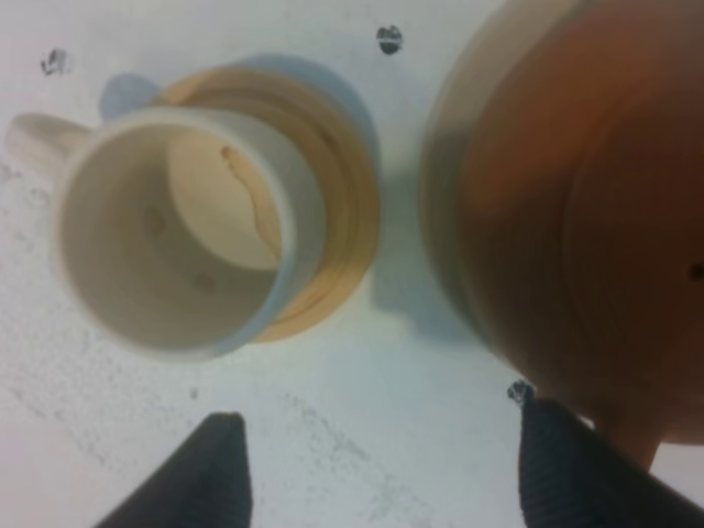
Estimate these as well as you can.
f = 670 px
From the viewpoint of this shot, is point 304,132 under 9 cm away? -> no
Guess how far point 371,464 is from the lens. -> 19.1 cm
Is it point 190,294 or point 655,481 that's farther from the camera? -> point 190,294
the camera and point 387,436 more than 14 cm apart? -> yes
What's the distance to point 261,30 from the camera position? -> 17.1 cm
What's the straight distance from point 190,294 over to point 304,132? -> 5.0 cm
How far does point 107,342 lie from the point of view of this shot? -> 19.5 cm
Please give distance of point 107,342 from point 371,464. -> 8.4 cm
